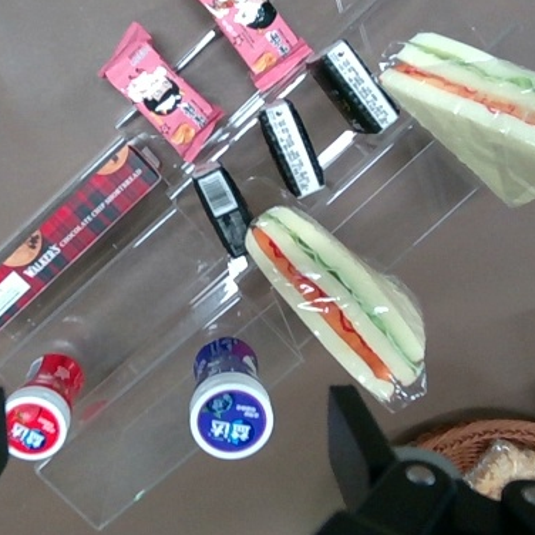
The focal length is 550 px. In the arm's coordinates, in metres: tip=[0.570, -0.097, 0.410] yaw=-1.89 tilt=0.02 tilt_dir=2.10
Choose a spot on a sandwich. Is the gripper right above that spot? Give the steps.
Sandwich: pixel (531, 131)
Spot straight below the gripper: (206, 195)
Error right in the picture: about 0.201 m
Error up in the picture: about 0.065 m
Picture right, in the arm's axes = (cos(yaw), sin(yaw)) = (cos(-1.89), sin(-1.89)) = (-0.314, -0.949)
Picture up, in the arm's axes = (-sin(yaw), cos(yaw)) = (0.949, -0.314)
Move = error right * picture right + error up * picture up = 0.201 * (-0.314, -0.949) + 0.065 * (0.949, -0.314) = (-0.001, -0.211) m
Goal = tip + move = (0.570, -0.097) + (-0.001, -0.211) = (0.569, -0.308) m
Length of the move = sqrt((-0.001)^2 + (-0.211)^2) = 0.211 m
Lined up (within 0.02 m)? 0.211 >= 0.02, so no
